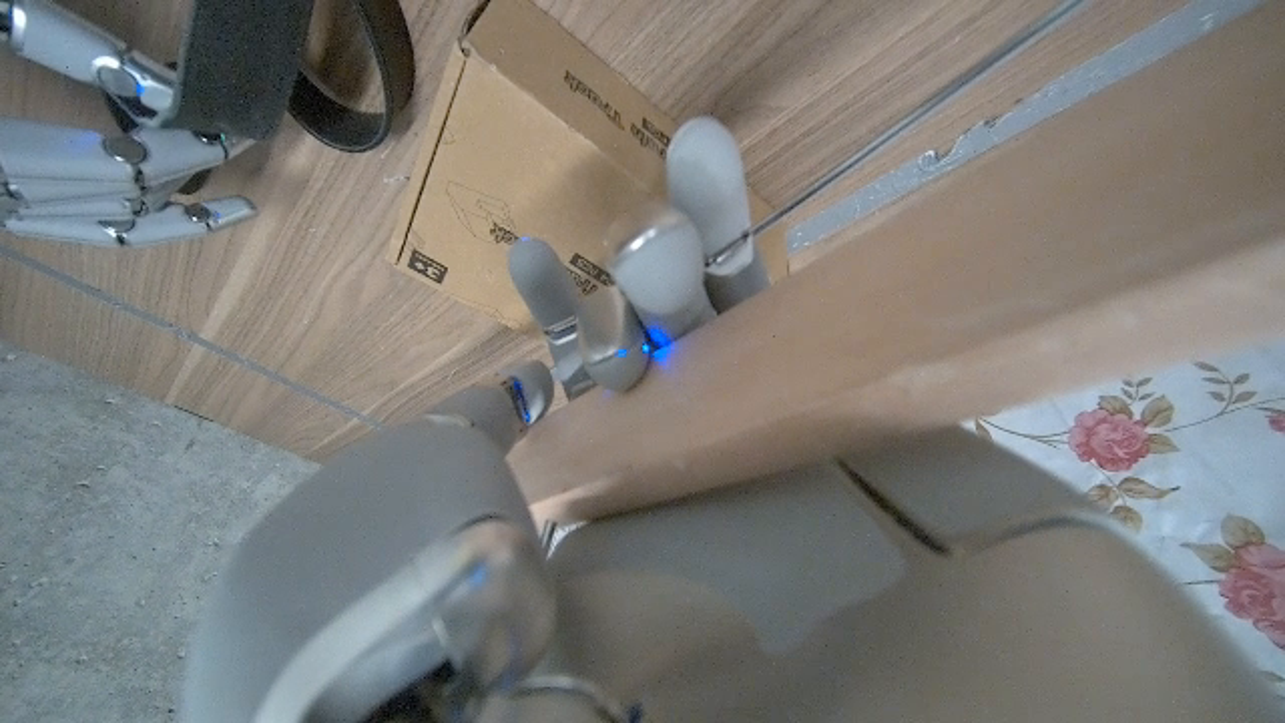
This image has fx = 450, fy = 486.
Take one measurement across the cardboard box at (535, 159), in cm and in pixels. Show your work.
True size ≈ 15.3 cm
Opposite edges: (449, 294), (598, 61)
Size in pixels = √((598 - 449)² + (294 - 61)²) = 277 px
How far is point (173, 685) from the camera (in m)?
0.55
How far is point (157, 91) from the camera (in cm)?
20.4
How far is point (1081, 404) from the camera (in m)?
0.38
